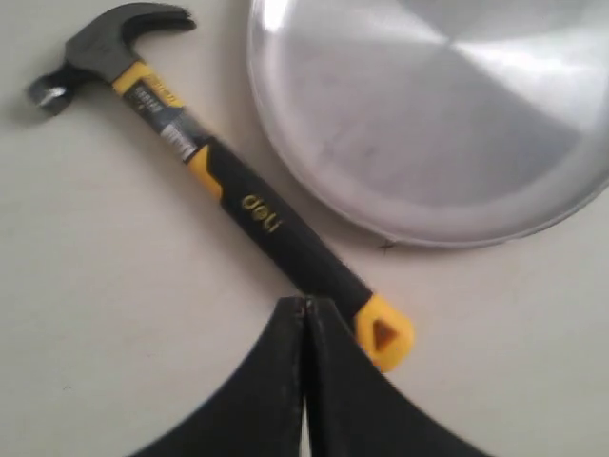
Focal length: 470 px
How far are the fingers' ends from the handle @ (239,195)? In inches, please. 6.4
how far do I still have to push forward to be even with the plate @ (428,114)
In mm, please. 197
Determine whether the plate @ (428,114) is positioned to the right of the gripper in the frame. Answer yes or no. yes
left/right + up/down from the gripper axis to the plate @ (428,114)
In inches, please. 3.1 to the right; 0.9 up
